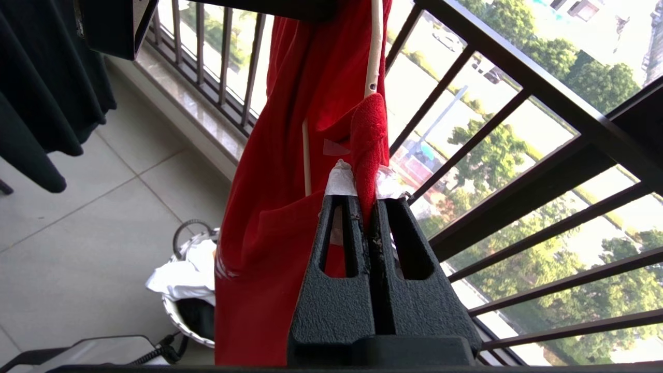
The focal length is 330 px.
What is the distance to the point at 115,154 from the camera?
4.592 feet

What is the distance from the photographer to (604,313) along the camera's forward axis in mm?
679

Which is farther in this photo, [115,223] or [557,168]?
[115,223]

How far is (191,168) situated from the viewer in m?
1.420

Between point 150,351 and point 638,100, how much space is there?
44.72 inches

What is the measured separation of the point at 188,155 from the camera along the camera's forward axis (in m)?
1.451

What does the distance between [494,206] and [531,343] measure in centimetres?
42.4

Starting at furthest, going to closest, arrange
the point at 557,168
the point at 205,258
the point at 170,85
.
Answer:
the point at 170,85, the point at 205,258, the point at 557,168

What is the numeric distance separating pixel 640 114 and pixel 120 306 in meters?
1.397

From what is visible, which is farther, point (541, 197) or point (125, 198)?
point (125, 198)

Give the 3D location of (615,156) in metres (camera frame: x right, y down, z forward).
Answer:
(0.430, -0.045, 0.498)

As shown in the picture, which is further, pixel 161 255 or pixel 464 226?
pixel 161 255

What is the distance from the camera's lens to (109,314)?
1100 mm

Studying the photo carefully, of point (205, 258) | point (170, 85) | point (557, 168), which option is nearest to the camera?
point (557, 168)

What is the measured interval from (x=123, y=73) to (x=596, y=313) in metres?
1.900

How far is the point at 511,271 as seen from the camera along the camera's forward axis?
2.547 feet

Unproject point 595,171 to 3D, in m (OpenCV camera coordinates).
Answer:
(0.445, -0.026, 0.555)

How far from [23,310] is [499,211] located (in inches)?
55.50

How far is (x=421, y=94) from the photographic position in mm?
770

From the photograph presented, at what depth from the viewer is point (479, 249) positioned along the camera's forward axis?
82.6cm

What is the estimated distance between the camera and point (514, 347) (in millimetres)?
899

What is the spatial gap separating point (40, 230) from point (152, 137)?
0.523m

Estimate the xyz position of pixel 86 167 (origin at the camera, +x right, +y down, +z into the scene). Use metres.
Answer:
(-0.962, -0.078, 1.350)
